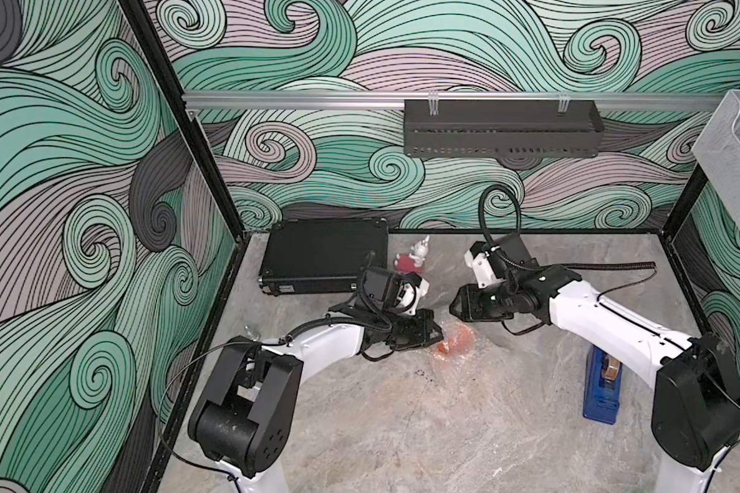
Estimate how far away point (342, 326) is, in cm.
64.6
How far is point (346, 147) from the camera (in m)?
1.09
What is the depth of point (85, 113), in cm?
73.4
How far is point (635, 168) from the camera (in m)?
1.14
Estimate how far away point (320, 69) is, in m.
0.94
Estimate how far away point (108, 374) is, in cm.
78.9
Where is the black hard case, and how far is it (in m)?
(307, 248), 1.134 m
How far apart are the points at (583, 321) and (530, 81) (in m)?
0.59
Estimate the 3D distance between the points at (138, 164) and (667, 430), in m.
0.98
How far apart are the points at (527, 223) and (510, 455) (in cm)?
63.5
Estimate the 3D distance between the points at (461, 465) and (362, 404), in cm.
23.0
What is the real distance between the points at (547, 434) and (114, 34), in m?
1.08
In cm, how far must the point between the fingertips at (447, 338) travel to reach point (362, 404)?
22.0
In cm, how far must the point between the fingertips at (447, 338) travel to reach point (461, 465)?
23.8
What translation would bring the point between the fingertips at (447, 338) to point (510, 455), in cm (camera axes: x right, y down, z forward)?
11.7, 21.3, -5.7
